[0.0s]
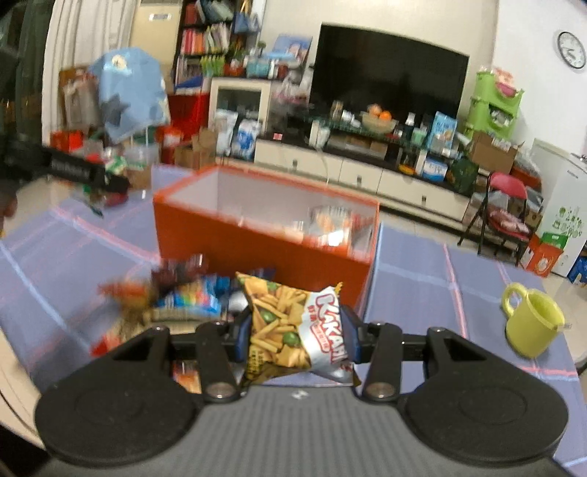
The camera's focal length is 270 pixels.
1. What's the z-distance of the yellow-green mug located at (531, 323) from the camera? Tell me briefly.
The yellow-green mug located at (531, 323) sits about 28.6cm away.
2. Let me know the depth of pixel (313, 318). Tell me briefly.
12.0cm from the camera.
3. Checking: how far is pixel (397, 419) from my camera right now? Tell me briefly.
About 4.6cm from the camera.
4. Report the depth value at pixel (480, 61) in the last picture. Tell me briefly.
146.0cm.
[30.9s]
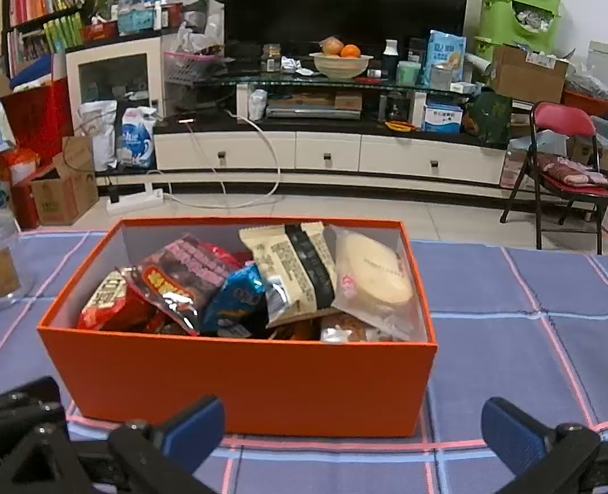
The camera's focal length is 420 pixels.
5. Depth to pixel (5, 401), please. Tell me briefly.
Roughly 11.7cm from the viewpoint.
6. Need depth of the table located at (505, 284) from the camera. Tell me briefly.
The depth is 49.2cm.
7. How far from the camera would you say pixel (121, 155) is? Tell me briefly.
I'd estimate 170.5cm.
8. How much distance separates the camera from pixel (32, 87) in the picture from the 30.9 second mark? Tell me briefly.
Depth: 152.2cm.
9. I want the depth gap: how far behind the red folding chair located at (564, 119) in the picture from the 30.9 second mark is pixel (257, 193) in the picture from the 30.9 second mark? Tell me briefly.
39.2cm, approximately.
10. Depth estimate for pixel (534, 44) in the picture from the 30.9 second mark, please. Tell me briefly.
About 157.0cm from the camera.
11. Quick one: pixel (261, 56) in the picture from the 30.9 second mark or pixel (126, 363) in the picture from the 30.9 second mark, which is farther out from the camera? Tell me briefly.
I think pixel (261, 56) in the picture from the 30.9 second mark.
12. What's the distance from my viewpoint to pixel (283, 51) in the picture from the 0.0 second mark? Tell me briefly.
Somewhere near 185.9cm.
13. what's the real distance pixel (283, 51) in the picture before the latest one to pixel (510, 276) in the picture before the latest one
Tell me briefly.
My estimate is 224.9cm.
